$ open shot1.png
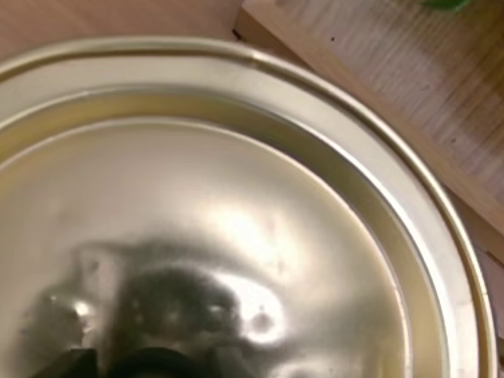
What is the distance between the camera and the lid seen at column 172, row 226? About 127 millimeters
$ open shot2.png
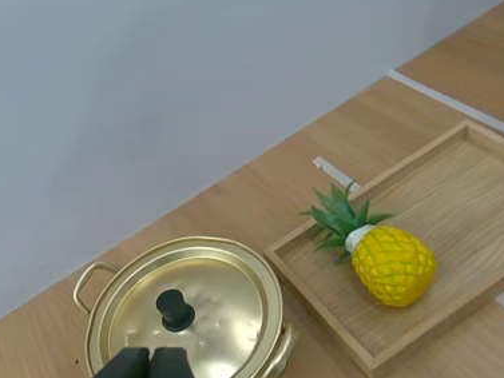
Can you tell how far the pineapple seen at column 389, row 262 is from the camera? About 421 millimeters
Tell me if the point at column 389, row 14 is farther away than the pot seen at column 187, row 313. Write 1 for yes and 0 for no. 1
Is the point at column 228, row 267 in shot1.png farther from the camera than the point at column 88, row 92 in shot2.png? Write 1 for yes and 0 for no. 0
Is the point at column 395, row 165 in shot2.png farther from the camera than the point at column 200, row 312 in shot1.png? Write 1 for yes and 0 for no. 1
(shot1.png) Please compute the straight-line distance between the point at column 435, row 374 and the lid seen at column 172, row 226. About 76 millimeters
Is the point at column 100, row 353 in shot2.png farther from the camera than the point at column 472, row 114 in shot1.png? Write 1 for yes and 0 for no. 1
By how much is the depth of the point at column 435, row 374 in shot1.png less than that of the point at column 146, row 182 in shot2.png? 453 millimeters
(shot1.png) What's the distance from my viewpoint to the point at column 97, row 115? About 125 millimeters
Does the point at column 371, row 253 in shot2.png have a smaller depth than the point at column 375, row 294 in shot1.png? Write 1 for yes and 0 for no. 0
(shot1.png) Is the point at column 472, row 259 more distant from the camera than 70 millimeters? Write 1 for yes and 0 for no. 1
